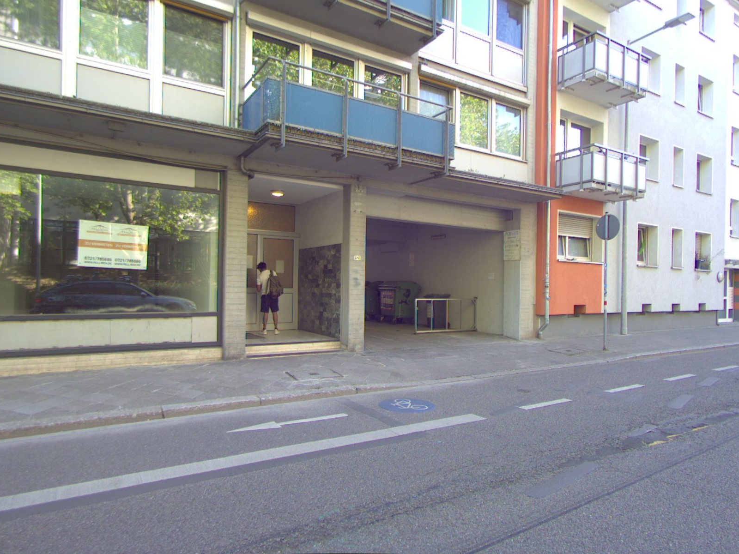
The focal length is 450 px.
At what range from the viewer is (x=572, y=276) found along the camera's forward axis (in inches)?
523

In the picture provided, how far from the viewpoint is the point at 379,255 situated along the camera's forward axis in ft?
59.0

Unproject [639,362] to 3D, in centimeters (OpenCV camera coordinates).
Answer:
(545, 166, 948)

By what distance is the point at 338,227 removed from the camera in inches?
381

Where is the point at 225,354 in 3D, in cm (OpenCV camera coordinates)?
(-259, 134, 803)

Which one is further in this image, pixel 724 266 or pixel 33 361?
pixel 724 266

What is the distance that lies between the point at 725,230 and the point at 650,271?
6626 mm

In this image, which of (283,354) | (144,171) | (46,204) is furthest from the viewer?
(46,204)

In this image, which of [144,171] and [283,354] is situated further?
[283,354]

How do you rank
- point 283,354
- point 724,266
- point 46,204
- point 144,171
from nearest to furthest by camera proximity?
point 144,171
point 283,354
point 46,204
point 724,266

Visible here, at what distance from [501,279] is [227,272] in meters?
7.75

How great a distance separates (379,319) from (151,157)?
10.0 m

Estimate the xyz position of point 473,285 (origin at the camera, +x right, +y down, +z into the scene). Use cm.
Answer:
(310, 24, 1382)

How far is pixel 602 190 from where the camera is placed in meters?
12.8

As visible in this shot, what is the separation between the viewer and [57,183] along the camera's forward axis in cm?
747

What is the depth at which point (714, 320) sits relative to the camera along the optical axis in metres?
18.5

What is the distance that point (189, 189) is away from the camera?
793 cm

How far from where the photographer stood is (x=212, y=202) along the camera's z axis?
8.60 meters

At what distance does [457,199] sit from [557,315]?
15.4ft

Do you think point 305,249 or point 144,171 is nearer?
point 144,171

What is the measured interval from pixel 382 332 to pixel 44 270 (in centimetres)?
1488

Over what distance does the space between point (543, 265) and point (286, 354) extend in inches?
293

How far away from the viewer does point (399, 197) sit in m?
10.8
